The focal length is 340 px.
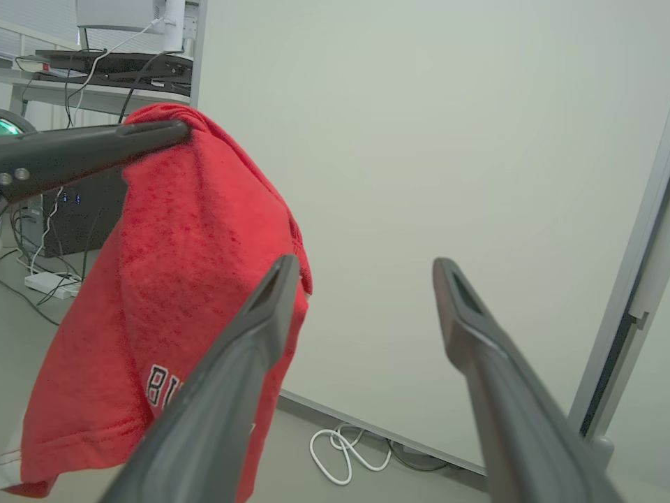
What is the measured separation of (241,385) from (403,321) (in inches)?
26.95

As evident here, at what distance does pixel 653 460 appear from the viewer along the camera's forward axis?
1.842ft

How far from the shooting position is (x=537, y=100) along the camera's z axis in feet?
1.817

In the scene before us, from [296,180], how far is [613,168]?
0.609m

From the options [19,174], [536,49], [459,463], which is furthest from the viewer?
[459,463]

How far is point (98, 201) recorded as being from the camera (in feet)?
6.117

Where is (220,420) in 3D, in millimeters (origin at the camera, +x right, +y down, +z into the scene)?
(-21, 31, 64)

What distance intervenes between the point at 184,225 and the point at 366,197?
0.585 m

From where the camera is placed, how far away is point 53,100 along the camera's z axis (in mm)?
1274

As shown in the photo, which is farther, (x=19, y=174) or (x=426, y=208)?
(x=426, y=208)

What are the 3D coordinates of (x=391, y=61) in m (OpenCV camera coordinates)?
(0.107, -0.369, 0.646)

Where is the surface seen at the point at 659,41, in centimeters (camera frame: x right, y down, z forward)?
(51.2, -33.5, 46.6)

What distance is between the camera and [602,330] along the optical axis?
569 millimetres

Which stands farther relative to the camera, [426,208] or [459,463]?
[459,463]

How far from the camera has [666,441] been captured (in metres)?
0.547

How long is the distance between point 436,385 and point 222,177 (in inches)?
27.61

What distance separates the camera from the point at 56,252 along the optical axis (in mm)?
1728

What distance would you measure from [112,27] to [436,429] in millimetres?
1598

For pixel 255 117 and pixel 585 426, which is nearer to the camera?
pixel 585 426

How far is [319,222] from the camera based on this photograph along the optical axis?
0.767 m

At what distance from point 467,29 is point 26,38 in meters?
3.019

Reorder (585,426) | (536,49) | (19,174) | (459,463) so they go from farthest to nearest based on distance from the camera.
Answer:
1. (459,463)
2. (585,426)
3. (536,49)
4. (19,174)

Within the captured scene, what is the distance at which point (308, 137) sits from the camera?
0.744 m
